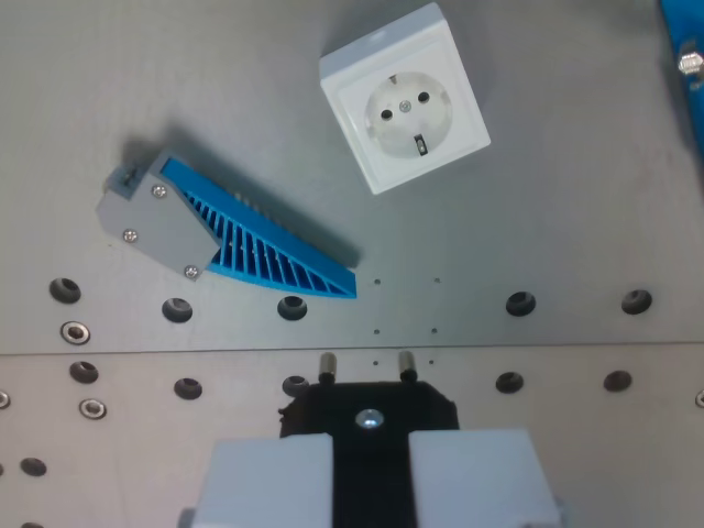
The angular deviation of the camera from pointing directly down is 28 degrees.
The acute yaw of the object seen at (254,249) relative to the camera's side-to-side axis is 37 degrees.
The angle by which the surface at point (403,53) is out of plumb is 67 degrees.
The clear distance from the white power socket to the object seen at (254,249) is 6 centimetres.
